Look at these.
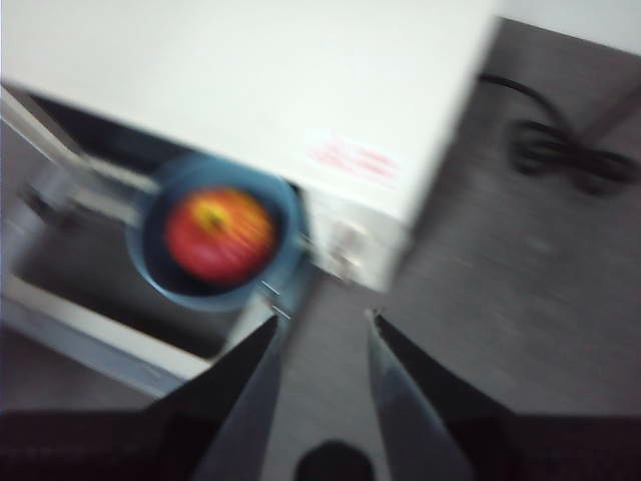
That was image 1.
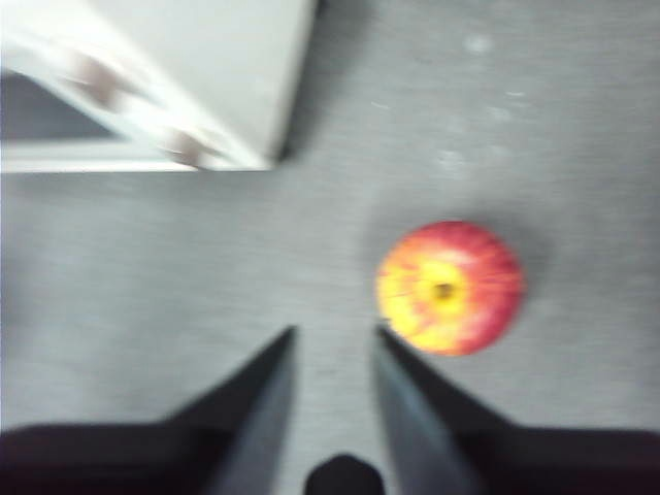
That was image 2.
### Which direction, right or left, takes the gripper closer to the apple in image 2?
right

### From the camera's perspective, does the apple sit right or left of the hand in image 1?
left

